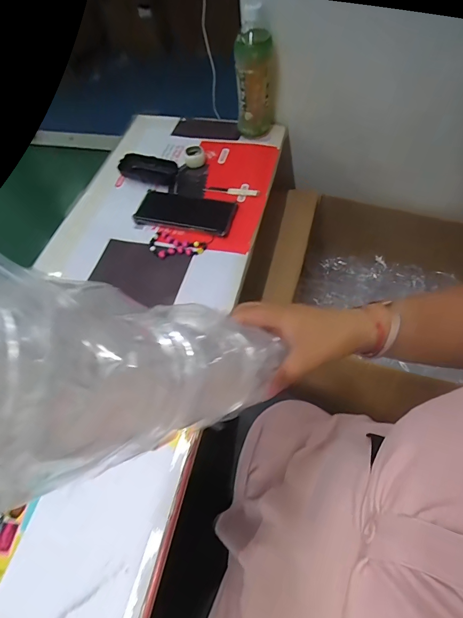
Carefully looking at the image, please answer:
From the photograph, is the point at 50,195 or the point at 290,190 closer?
the point at 290,190

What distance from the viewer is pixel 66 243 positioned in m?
0.589

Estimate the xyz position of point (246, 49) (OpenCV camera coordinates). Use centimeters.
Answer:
(2.5, -42.7, 56.6)

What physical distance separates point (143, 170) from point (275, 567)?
2.065 feet

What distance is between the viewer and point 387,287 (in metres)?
0.831

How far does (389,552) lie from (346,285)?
697 millimetres

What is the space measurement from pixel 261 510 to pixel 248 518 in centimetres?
2.4

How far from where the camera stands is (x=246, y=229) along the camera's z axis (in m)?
0.565

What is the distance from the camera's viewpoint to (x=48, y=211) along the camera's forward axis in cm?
104.4

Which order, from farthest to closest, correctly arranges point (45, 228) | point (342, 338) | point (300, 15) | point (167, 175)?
point (45, 228), point (167, 175), point (300, 15), point (342, 338)

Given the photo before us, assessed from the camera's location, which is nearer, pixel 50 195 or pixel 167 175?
pixel 167 175

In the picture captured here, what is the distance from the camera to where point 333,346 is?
12.70 inches

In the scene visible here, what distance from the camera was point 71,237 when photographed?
0.589m

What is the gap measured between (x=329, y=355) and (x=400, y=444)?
0.095 meters

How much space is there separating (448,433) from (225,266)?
0.372 m

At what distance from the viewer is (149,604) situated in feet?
1.049

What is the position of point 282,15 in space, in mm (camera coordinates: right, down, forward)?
(83, -476, 555)

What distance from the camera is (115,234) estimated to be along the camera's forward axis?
58.3 centimetres

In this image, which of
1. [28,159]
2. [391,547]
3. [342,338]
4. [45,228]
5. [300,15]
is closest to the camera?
[391,547]

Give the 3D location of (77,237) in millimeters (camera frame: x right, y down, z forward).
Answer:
(-265, -122, 589)

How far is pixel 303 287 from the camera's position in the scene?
82.7 cm

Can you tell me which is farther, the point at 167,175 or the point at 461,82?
the point at 167,175

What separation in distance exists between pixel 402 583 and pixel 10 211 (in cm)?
121.5
